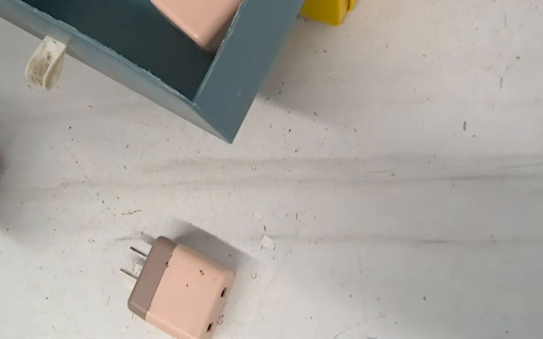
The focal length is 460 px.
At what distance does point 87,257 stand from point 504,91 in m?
0.27

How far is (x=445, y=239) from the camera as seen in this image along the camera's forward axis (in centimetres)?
26.3

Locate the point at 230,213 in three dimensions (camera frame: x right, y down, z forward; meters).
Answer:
(-0.027, 0.024, 0.284)

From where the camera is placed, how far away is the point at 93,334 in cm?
28.1

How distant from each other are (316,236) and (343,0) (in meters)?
0.13

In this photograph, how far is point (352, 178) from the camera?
0.28 m

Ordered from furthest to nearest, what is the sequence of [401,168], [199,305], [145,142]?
[145,142] → [401,168] → [199,305]

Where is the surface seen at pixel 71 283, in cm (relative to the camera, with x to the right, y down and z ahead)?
(-12.8, 6.6, 29.0)

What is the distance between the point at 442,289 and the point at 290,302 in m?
0.08

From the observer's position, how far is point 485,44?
28.4 cm

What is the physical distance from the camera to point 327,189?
27.8 cm

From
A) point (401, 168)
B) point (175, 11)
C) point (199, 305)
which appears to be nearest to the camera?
point (175, 11)

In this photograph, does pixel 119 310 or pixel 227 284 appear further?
pixel 119 310

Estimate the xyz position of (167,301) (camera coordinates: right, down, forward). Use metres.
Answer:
(-0.057, 0.064, 0.251)

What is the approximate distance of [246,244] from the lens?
0.28m

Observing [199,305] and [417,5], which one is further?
[417,5]

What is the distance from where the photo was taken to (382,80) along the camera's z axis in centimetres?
28.8

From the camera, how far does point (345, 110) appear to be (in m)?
0.29

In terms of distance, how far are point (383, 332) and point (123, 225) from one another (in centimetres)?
16.3

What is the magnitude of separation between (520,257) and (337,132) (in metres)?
0.11

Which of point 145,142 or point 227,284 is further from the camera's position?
point 145,142

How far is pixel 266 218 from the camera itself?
0.28m

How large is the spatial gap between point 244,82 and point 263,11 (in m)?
0.03
